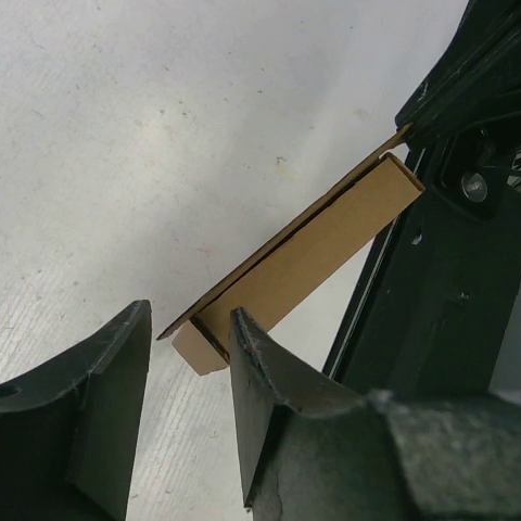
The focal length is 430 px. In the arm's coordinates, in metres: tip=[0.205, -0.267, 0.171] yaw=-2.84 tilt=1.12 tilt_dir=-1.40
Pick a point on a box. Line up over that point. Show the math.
Box: pixel (329, 232)
Going straight down, the gripper lands at: (178, 318)
Gap right in the image: about 0.066 m
Gap up in the image: about 0.039 m
Image right, in the arm's axes = (cos(yaw), sin(yaw)) = (cos(-2.84), sin(-2.84)) = (-0.955, -0.297)
Image up, in the arm's axes = (-sin(yaw), cos(yaw)) = (0.297, -0.955)
Move = gap right * image right + gap up * image up = 0.066 * (-0.955, -0.297) + 0.039 * (0.297, -0.955) = (-0.051, -0.057) m
Goal = tip + move = (0.205, -0.267) + (-0.051, -0.057) = (0.154, -0.324) m
Distance to move = sqrt((-0.051)^2 + (-0.057)^2) = 0.076 m
Already lined up (within 0.02 m)? 0.076 >= 0.02, so no
